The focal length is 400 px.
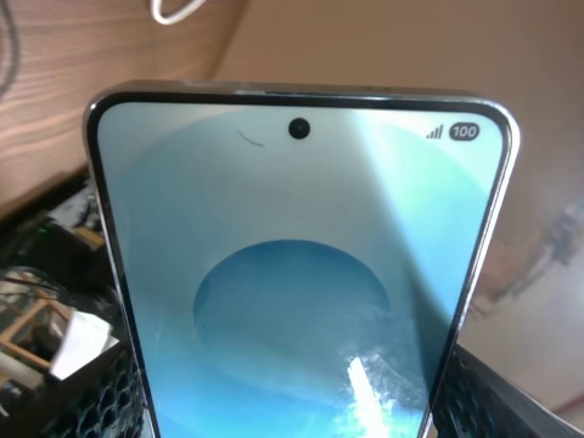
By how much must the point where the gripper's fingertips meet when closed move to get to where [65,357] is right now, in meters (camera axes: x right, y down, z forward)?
(-0.314, 0.158, 0.447)

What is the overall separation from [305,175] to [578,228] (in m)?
2.265

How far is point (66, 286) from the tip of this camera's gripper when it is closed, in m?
0.430

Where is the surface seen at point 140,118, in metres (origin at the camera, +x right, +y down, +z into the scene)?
(-0.025, -0.017, 0.066)

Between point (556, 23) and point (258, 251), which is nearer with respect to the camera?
point (258, 251)

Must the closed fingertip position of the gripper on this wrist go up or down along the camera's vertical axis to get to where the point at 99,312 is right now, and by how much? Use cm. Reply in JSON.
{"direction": "down", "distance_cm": 7.2}

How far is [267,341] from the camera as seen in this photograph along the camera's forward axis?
85 millimetres

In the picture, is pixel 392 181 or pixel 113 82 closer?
pixel 392 181

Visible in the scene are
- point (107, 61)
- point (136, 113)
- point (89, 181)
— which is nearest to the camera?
point (136, 113)

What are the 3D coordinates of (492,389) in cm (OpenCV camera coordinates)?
(3.5, 3.0, 6.8)

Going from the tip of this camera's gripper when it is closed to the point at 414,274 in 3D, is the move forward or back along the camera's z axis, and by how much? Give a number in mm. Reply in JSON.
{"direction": "back", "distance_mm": 17}

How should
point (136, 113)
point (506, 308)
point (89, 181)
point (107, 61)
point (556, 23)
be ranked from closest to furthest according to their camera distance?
1. point (136, 113)
2. point (107, 61)
3. point (89, 181)
4. point (556, 23)
5. point (506, 308)

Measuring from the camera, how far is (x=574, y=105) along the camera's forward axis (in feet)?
2.416

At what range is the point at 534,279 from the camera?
186.0 cm

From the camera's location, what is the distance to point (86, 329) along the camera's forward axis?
0.489 meters

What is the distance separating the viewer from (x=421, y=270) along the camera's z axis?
7.7cm

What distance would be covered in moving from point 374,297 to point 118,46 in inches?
18.17

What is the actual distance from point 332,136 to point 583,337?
233.1 centimetres

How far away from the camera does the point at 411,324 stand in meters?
0.083

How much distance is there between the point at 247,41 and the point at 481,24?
44.3 cm

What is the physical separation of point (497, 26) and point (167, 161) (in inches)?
32.06

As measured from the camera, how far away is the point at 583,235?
1.832 m

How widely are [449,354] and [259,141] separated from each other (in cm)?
6.1

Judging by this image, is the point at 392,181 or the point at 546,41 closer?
the point at 392,181

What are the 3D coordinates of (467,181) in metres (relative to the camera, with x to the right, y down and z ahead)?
(0.031, -0.007, 0.070)

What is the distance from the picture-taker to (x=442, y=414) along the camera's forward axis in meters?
0.086

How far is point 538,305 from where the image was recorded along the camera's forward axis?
6.216 ft
